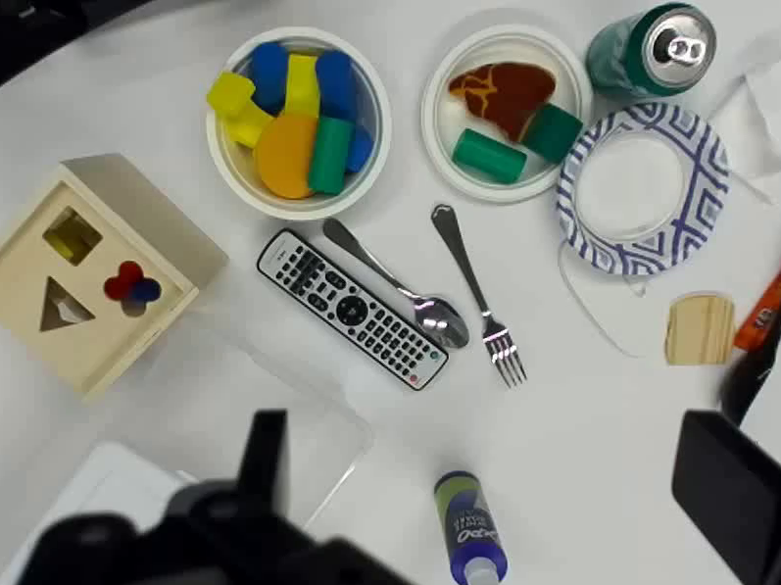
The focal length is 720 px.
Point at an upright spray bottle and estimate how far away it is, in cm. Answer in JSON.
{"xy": [467, 524], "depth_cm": 64.6}
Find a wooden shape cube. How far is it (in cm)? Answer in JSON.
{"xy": [26, 295], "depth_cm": 57.4}
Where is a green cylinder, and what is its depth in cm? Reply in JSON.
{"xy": [490, 158], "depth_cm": 64.2}
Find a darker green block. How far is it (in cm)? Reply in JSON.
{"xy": [552, 134], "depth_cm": 62.9}
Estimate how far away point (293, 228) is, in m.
0.685
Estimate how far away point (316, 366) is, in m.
0.728
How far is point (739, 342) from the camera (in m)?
0.716
